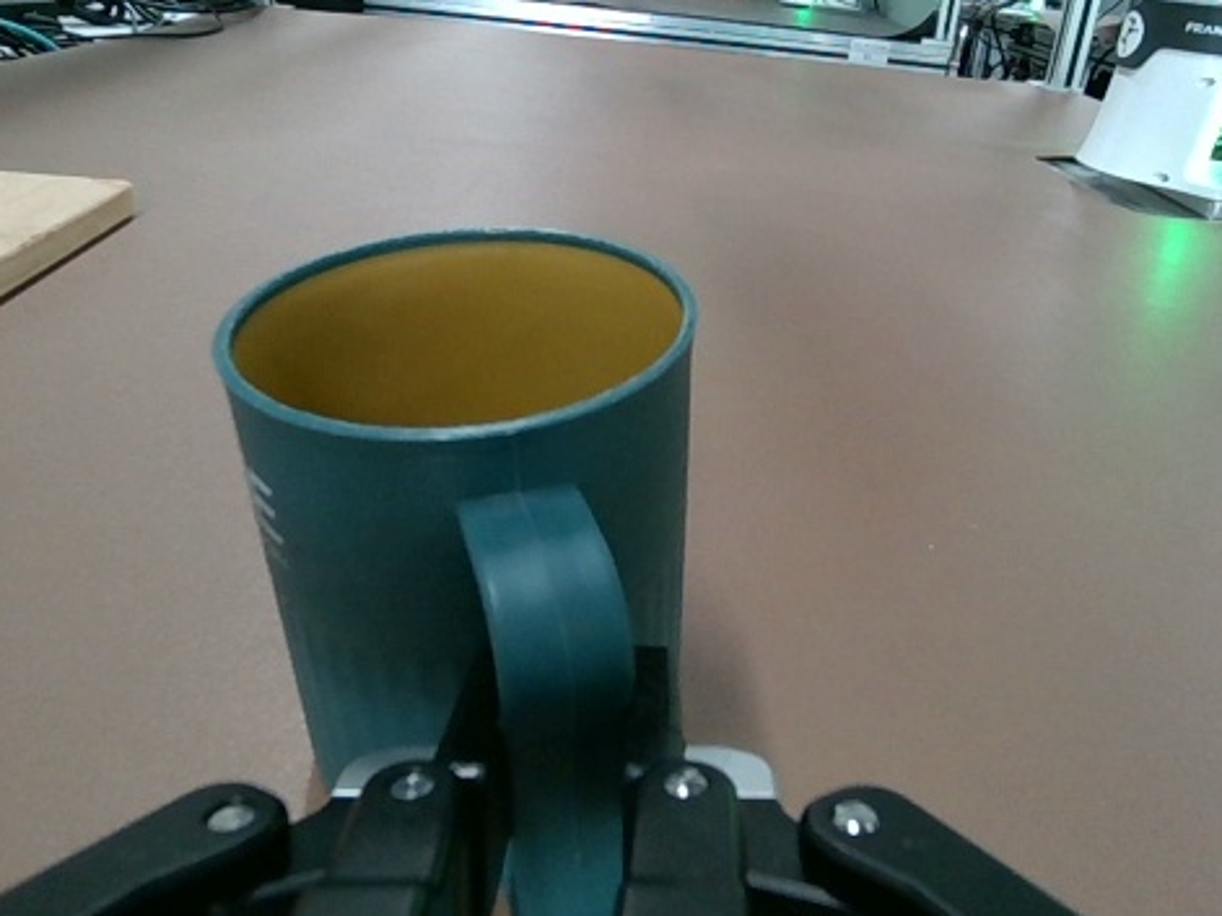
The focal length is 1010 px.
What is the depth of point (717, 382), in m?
0.386
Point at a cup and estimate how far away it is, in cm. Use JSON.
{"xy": [463, 400], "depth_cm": 21.0}
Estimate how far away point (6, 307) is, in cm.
38.7
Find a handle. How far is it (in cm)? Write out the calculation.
Position in the image: (551, 587)
Edge pixels: (502, 721), (625, 704)
Apparent size = sqrt((625 - 502)^2 + (721 - 704)^2) = 124 px
True size: about 1.6 cm
Depth = focal length * true size / apparent size = 1010 * 1.6 / 124 = 13.0 cm
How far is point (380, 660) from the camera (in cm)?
15.5
